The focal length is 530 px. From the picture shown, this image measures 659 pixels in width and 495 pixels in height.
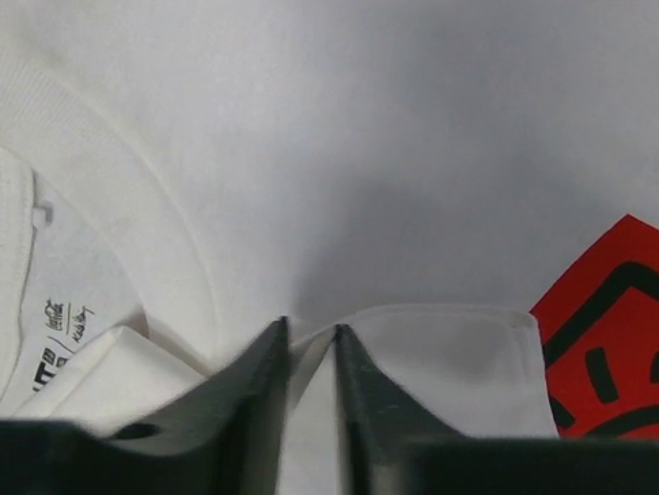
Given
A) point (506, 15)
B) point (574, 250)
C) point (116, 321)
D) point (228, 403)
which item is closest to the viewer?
point (228, 403)

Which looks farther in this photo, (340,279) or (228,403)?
(340,279)

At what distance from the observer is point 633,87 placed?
5.07 inches

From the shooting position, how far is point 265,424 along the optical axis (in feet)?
0.33

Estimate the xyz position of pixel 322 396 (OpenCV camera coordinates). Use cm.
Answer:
(-0.2, 5.0, 17.6)

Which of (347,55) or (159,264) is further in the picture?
(159,264)

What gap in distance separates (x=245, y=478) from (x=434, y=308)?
0.308 feet

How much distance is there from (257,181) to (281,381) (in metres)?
0.05

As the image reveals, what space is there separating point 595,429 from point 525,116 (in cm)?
11.1

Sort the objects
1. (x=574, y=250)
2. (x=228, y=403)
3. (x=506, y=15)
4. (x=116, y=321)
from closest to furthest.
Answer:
1. (x=228, y=403)
2. (x=506, y=15)
3. (x=574, y=250)
4. (x=116, y=321)

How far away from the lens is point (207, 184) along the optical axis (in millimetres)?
147

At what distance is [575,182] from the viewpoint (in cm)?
14.0

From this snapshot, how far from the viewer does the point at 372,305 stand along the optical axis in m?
0.16

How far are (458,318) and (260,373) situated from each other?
0.08 metres

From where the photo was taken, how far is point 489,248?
0.15 meters

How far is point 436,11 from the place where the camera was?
12.5cm

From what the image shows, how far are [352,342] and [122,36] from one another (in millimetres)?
93

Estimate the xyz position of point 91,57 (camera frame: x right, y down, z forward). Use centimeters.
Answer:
(-5.9, -4.7, 13.3)

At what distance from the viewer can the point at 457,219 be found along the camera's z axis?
0.482 feet

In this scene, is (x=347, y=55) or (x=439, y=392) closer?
(x=347, y=55)

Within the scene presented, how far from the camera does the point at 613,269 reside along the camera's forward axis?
15.0 cm

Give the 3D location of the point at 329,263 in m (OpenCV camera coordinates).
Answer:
(0.000, 0.005, 0.155)

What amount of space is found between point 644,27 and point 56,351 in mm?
194
